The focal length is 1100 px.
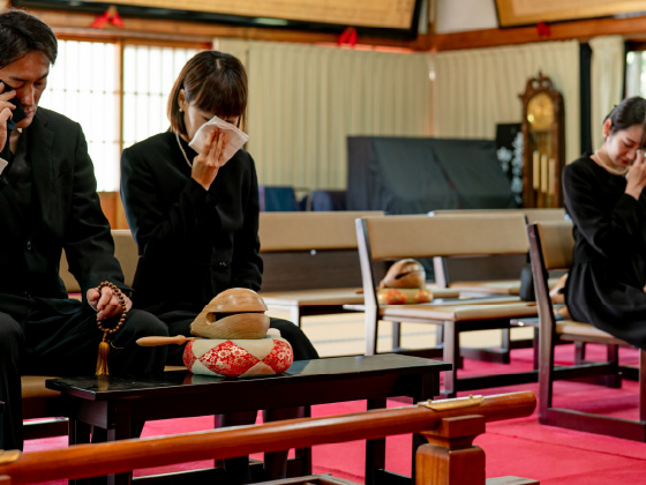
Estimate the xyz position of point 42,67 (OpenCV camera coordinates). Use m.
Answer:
(-0.68, -0.42, 2.65)

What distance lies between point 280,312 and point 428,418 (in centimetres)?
669

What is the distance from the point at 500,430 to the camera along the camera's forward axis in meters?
4.26

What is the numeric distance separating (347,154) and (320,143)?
1150 millimetres

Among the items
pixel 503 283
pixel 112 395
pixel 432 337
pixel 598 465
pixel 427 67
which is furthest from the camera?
pixel 427 67

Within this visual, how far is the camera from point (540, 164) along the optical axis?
457 inches

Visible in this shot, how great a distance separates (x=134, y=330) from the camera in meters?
2.72

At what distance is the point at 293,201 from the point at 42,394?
8640 mm

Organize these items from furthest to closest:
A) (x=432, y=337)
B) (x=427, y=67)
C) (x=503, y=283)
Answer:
1. (x=427, y=67)
2. (x=432, y=337)
3. (x=503, y=283)

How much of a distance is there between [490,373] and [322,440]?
3.88m

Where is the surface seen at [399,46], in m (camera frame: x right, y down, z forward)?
(0.89, -2.28, 12.75)

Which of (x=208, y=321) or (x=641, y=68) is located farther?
(x=641, y=68)

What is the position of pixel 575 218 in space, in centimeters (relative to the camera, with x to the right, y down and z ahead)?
(101, -10, 440)

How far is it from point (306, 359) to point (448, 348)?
5.90 feet

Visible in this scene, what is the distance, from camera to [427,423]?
2042 millimetres

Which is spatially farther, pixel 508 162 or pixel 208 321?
pixel 508 162

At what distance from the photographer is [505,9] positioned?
39.3 ft

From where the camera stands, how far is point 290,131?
38.9 ft

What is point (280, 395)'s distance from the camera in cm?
253

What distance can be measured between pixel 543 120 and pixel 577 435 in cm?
779

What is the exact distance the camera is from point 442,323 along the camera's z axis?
4753mm

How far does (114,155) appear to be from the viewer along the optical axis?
11092 millimetres

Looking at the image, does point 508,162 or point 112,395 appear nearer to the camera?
point 112,395
